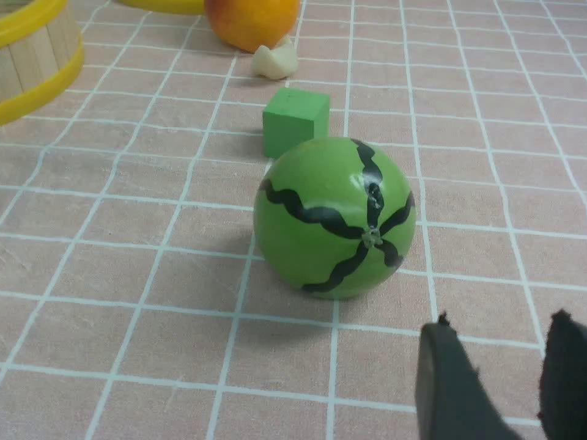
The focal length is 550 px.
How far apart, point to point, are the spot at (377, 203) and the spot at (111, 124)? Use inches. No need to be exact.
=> 9 in.
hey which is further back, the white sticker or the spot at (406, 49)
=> Can't see any white sticker.
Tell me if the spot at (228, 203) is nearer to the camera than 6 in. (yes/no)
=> No.
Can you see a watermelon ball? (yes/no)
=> Yes.
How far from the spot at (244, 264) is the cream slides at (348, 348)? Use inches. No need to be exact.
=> Not in view.
